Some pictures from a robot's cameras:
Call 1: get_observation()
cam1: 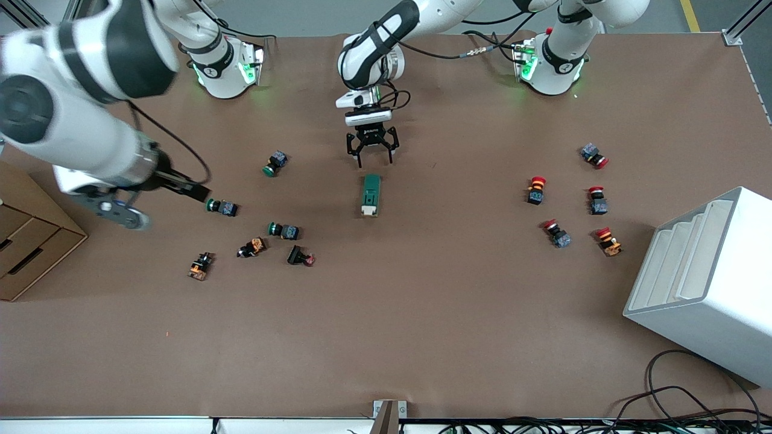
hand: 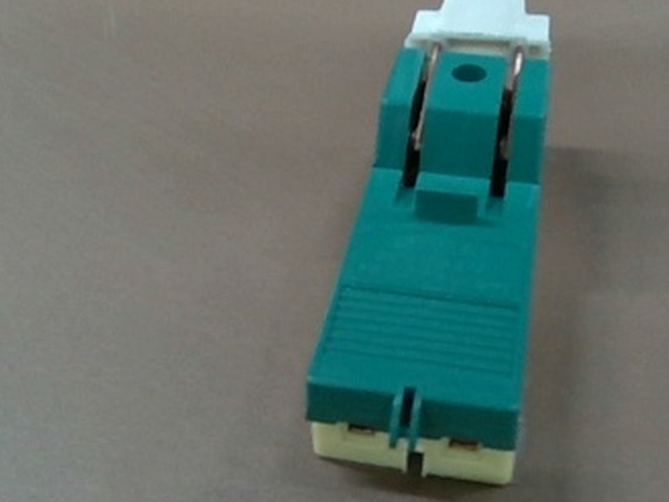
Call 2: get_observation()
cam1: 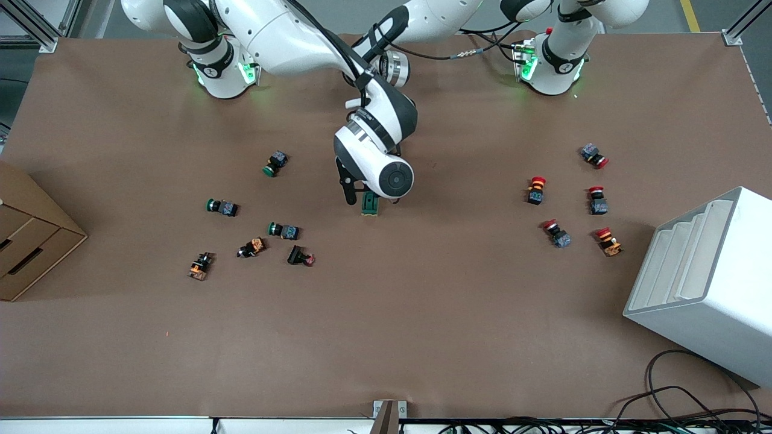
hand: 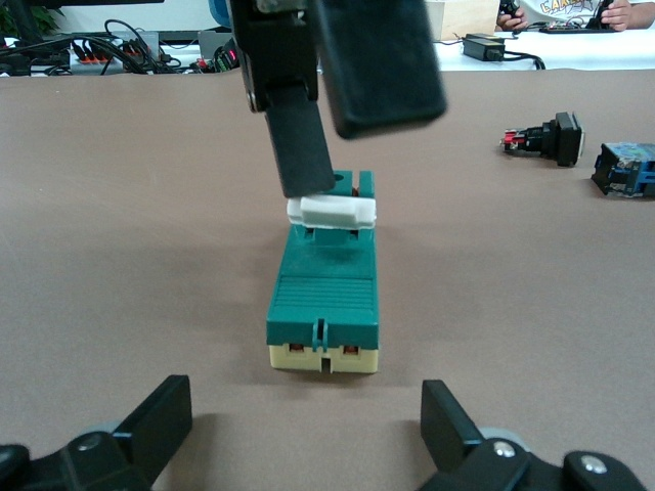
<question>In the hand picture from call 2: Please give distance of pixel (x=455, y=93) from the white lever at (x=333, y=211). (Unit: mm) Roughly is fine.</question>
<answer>466</answer>
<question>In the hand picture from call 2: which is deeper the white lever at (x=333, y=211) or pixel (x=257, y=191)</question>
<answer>pixel (x=257, y=191)</answer>
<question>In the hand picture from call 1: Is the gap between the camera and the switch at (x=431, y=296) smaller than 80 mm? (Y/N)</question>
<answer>N</answer>
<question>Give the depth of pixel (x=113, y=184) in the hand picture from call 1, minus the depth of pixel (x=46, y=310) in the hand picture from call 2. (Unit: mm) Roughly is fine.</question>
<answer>57</answer>
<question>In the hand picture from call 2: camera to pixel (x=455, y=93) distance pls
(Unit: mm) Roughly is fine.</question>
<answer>553</answer>
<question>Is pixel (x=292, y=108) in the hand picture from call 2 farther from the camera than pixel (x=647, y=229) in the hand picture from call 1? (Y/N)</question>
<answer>N</answer>
